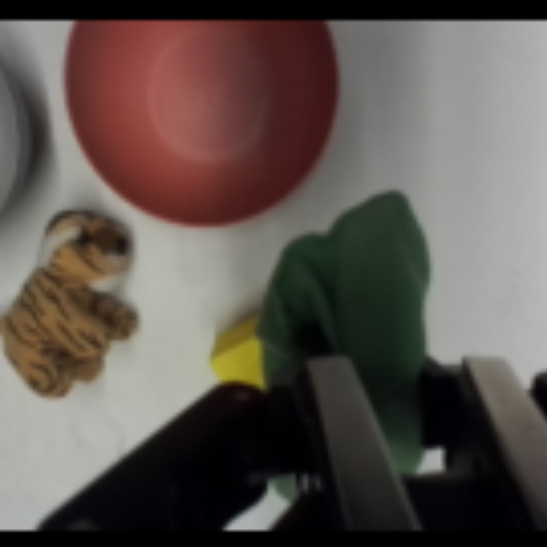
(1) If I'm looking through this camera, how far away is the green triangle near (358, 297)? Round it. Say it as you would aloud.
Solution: Five inches
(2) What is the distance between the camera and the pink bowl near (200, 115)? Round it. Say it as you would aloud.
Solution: Fourteen inches
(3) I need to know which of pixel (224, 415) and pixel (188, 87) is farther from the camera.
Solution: Pixel (188, 87)
